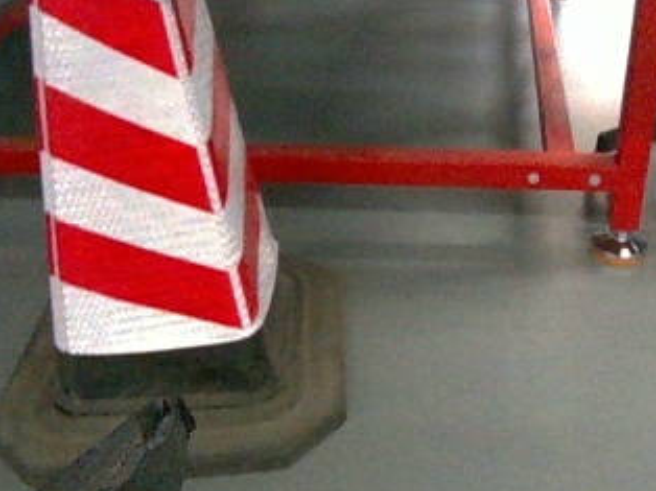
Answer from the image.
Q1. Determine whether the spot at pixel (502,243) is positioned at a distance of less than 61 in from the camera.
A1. Yes.

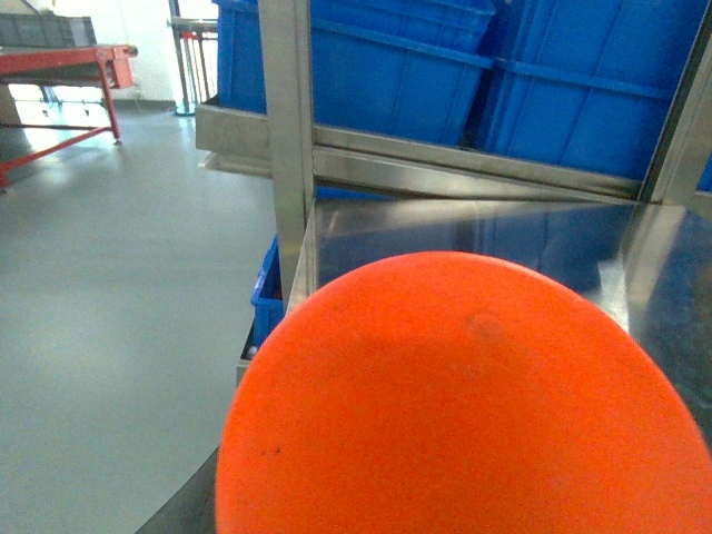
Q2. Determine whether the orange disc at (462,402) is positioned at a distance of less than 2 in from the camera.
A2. No.

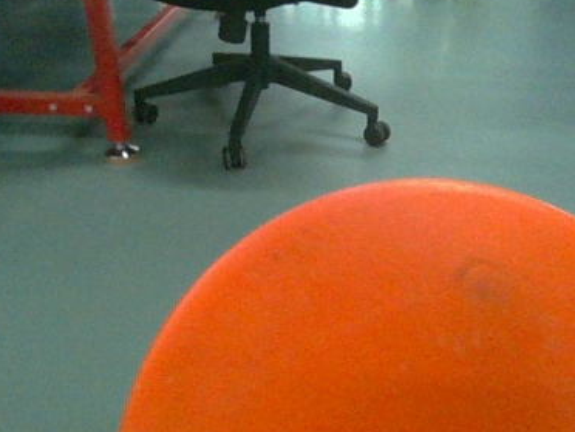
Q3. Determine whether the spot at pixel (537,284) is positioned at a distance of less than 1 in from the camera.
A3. No.

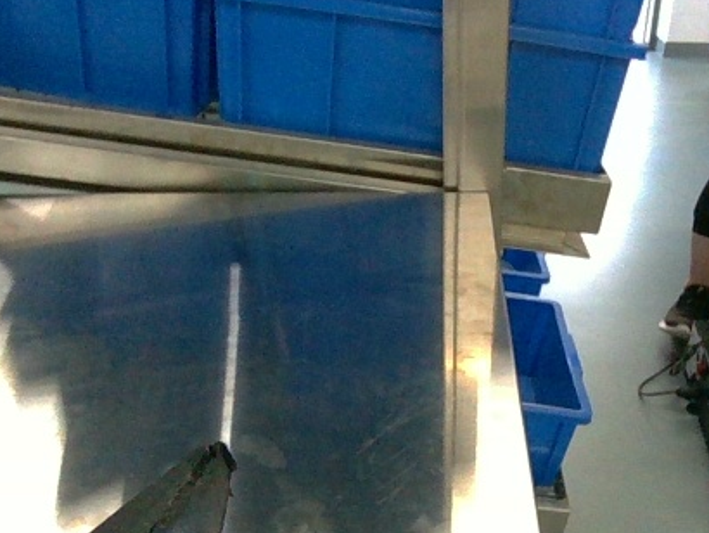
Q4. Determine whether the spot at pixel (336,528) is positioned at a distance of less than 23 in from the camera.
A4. Yes.

